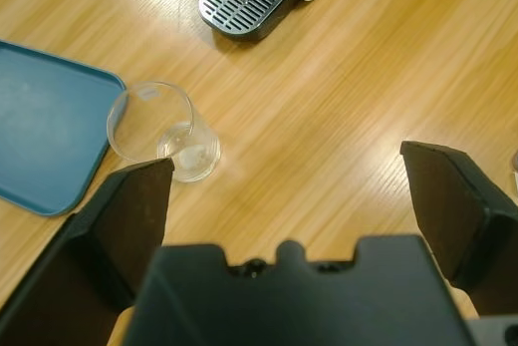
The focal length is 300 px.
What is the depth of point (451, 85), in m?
0.311
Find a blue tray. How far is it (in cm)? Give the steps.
Pixel: (33, 121)
Edges: (8, 199), (50, 55)
Size in pixels = √((50 - 8)² + (199 - 55)²) = 150 px
Actual size ≈ 17.5 cm
Distance = focal length · actual size / size in pixels = 300 · 17.5 / 150 = 35.0 cm
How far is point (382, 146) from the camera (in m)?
0.302
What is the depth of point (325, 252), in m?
0.284
